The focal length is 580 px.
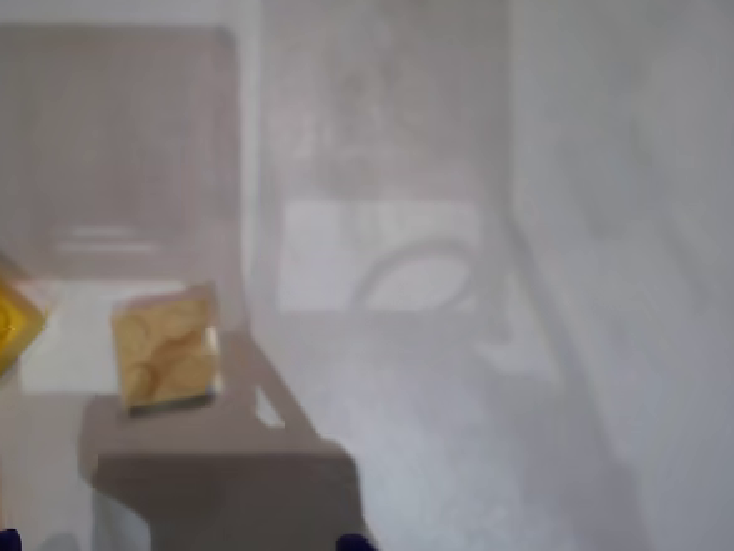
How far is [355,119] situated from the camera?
0.386 feet

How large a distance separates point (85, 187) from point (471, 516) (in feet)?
0.320

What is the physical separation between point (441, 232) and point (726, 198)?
5.7 cm

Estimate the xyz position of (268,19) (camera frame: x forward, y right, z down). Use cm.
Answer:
(11.7, -2.0, -5.3)

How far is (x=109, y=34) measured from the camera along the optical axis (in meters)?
0.111

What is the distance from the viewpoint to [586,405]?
0.384 ft

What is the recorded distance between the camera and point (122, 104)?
111mm

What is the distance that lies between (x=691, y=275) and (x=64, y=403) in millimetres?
124

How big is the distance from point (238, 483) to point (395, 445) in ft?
0.101

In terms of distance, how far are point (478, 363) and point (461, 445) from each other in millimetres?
16

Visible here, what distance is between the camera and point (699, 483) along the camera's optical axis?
0.118 metres

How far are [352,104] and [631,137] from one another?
57 mm

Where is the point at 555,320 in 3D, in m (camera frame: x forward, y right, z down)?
(0.118, 0.036, 0.009)

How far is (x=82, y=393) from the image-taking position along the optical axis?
0.350 feet

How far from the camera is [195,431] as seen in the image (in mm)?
109

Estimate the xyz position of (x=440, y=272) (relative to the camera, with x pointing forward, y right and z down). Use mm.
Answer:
(116, 14, -1)

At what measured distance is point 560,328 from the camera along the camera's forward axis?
118mm

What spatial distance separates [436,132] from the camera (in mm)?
119
